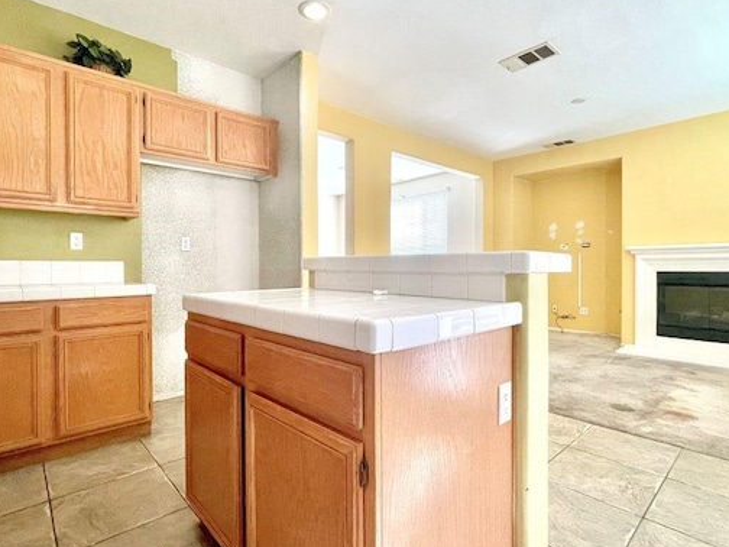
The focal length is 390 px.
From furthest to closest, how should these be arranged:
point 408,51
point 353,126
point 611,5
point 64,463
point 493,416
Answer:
point 353,126, point 408,51, point 611,5, point 64,463, point 493,416

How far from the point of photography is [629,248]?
4.82 meters

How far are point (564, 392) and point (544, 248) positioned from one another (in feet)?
12.1

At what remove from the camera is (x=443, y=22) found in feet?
8.93

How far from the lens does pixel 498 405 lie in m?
1.08

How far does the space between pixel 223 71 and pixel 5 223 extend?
6.07ft

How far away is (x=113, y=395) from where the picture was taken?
7.34ft

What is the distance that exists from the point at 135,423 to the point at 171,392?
702 millimetres

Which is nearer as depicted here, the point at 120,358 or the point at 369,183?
the point at 120,358

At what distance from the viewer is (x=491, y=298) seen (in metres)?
1.17

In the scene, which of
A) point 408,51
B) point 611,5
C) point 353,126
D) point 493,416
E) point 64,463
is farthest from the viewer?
point 353,126

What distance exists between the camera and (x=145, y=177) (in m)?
2.86

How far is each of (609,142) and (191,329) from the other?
560cm

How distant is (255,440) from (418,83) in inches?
136

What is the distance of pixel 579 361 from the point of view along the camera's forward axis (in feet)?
13.8

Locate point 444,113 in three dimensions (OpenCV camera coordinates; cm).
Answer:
(88, -174, 438)

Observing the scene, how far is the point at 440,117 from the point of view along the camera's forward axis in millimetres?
4510

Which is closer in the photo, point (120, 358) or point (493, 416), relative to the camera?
point (493, 416)

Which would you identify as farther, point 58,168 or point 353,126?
point 353,126

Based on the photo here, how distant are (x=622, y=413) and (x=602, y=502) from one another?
4.16 feet

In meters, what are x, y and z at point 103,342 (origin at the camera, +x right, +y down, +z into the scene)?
(-1.48, 0.39, 2.21)

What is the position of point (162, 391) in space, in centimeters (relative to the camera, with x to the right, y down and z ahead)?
(-154, 90, 297)

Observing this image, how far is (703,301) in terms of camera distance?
4346 mm
